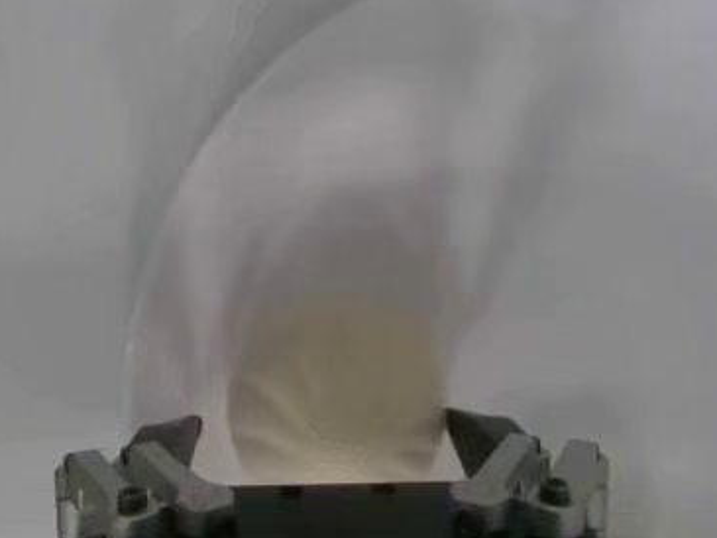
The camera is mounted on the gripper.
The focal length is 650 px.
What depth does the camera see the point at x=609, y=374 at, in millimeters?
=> 264 millimeters.
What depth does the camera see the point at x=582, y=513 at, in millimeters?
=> 154 millimeters.
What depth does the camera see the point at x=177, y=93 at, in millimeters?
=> 246 millimeters.
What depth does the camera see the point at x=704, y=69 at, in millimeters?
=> 248 millimeters.
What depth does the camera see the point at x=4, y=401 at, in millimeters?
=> 245 millimeters.
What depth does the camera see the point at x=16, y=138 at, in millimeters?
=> 241 millimeters.
